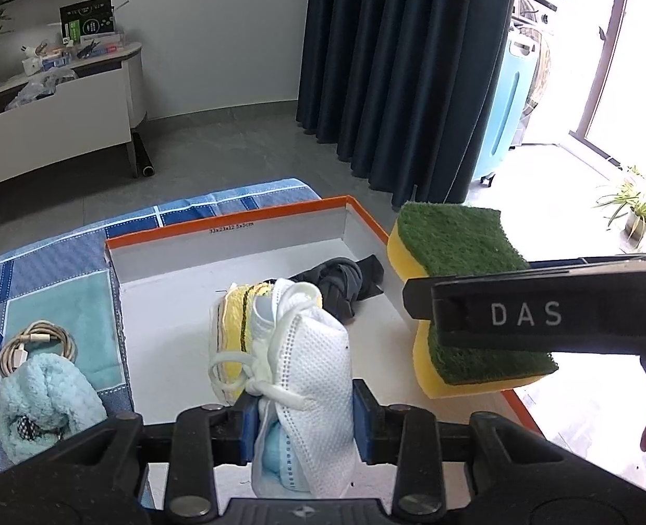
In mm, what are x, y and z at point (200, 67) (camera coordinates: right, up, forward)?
(-478, 799, 1381)

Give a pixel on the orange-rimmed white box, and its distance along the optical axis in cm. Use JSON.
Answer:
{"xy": [224, 226], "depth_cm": 32.5}

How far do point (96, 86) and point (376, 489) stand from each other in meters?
1.107

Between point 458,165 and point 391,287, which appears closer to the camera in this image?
point 391,287

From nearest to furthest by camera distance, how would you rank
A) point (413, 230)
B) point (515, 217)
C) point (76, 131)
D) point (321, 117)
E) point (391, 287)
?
1. point (413, 230)
2. point (391, 287)
3. point (76, 131)
4. point (515, 217)
5. point (321, 117)

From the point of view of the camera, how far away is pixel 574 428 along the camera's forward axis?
2.483ft

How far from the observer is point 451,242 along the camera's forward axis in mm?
188

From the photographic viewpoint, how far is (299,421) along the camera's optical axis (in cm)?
11.7

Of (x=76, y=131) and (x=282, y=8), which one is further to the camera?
(x=282, y=8)

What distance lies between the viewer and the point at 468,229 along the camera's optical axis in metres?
0.195

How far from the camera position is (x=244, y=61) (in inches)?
57.04

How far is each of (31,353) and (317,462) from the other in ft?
0.874

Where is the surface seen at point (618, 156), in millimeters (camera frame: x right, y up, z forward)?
(1843, 714, 1849)

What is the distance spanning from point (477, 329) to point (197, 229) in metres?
0.267

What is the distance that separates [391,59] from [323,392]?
3.689 ft

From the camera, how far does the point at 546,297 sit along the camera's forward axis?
77 mm

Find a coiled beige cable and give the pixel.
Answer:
[43,346]

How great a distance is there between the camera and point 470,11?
745 mm

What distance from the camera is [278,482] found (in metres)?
0.116

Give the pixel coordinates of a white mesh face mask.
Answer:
(313,362)
